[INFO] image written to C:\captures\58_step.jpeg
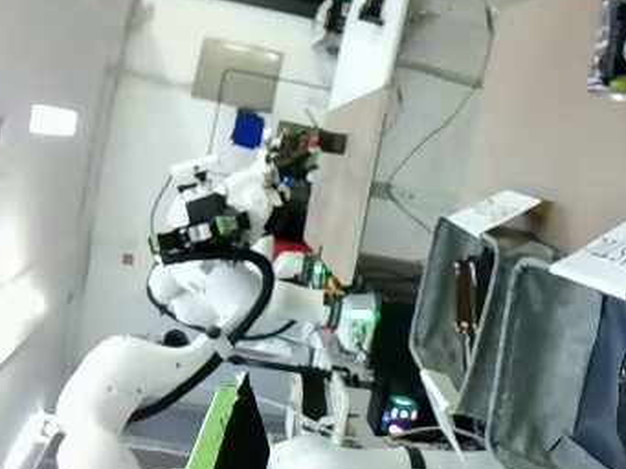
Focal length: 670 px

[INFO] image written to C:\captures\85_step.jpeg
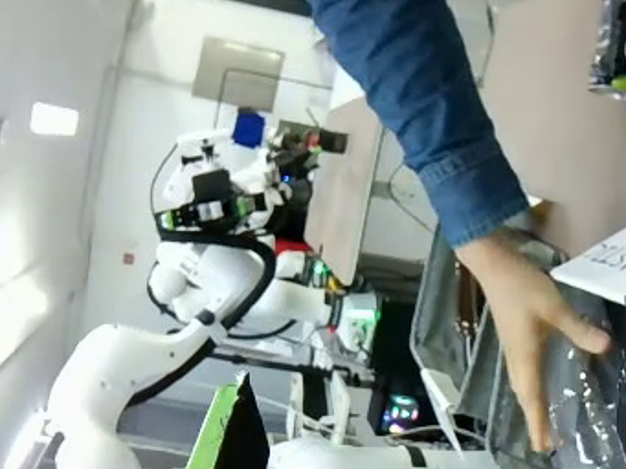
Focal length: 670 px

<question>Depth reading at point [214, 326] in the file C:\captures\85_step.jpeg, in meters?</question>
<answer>1.05 m.</answer>
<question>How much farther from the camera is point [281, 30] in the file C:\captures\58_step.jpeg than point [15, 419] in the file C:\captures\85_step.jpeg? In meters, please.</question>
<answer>0.85 m.</answer>
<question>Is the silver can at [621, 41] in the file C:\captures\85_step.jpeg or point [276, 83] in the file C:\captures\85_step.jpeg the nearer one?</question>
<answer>The silver can at [621, 41] in the file C:\captures\85_step.jpeg.</answer>
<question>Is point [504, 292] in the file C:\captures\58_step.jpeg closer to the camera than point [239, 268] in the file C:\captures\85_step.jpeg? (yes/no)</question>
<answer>Yes.</answer>
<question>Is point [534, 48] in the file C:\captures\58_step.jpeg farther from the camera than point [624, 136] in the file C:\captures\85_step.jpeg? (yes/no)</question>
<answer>Yes.</answer>
